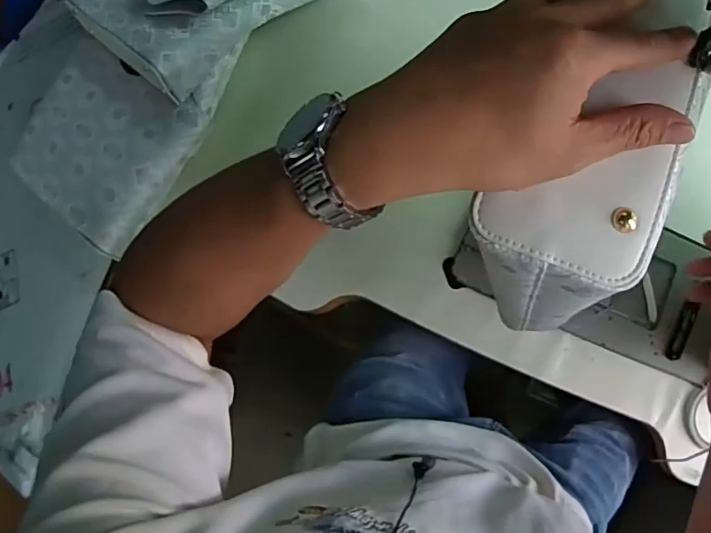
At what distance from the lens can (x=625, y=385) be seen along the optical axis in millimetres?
647

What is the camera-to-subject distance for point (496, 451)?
0.602 meters

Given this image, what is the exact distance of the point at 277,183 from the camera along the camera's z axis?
268mm

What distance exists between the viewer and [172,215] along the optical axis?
31.9cm

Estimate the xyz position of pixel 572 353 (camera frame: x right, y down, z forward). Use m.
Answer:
(0.267, 0.114, 0.672)

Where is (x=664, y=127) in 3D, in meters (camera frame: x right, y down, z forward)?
(0.141, -0.064, 0.228)

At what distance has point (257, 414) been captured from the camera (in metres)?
1.333

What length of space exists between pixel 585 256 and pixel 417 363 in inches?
19.58

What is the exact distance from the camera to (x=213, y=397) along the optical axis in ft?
1.091

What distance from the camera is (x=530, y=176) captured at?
0.232 metres

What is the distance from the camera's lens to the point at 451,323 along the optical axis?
698 millimetres

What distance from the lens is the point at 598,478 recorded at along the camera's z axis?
613mm

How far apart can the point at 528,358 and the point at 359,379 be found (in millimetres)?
213

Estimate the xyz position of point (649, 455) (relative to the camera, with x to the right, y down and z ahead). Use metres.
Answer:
(0.385, 0.276, 0.676)
